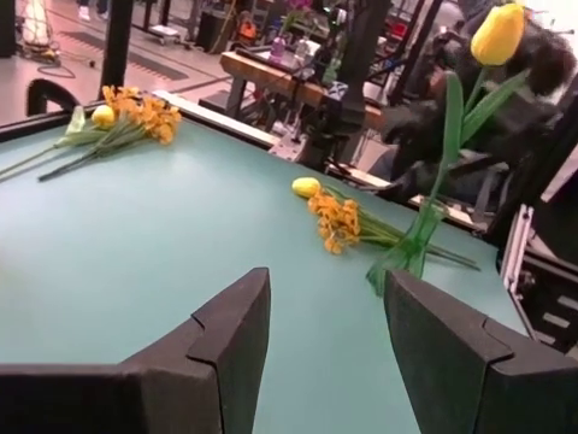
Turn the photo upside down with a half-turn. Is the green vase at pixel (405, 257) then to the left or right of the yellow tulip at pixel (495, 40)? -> Right
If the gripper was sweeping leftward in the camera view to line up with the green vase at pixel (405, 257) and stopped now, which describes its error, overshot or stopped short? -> Overshot
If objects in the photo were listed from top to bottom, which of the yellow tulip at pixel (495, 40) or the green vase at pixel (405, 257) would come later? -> The green vase
